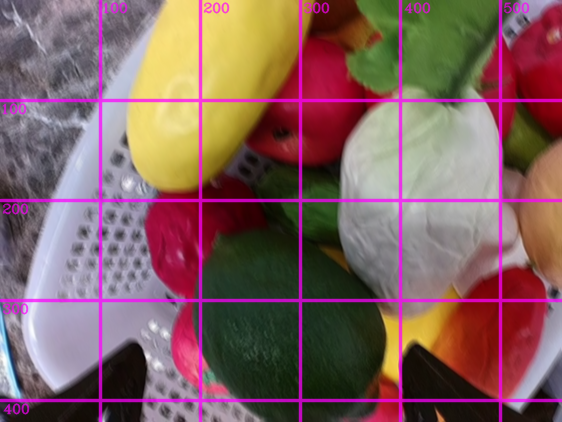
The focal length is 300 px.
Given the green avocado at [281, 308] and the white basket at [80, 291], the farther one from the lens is the white basket.
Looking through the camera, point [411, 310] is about 103 mm away.
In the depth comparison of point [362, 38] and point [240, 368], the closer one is point [240, 368].
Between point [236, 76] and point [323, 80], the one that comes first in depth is point [236, 76].
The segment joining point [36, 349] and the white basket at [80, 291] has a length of 46 mm.
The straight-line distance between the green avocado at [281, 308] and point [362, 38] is 155 mm.
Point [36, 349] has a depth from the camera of 121 mm.
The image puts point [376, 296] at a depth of 102 mm.
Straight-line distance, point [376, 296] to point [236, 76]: 89 mm.
